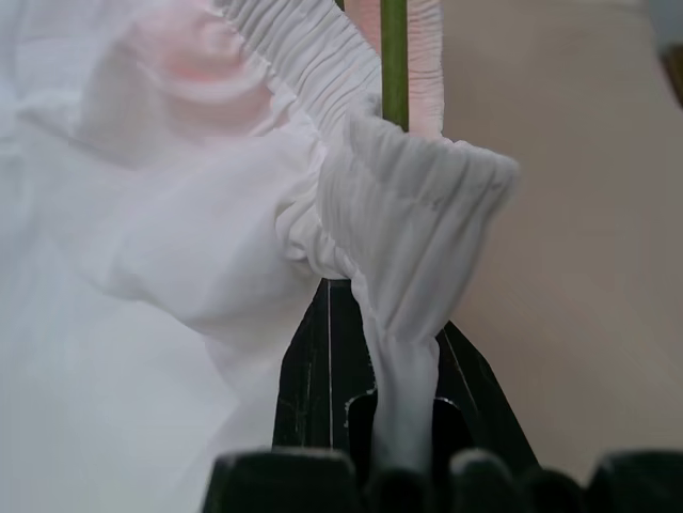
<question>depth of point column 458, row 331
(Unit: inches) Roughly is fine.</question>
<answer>3in</answer>
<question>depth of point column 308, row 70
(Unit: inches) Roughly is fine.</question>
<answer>4in</answer>
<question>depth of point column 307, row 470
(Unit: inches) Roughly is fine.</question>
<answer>2in</answer>
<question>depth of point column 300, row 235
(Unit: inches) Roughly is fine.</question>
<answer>3in</answer>
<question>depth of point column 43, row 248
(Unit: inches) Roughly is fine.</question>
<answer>7in</answer>
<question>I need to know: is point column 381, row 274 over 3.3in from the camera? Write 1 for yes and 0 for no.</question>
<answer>0</answer>
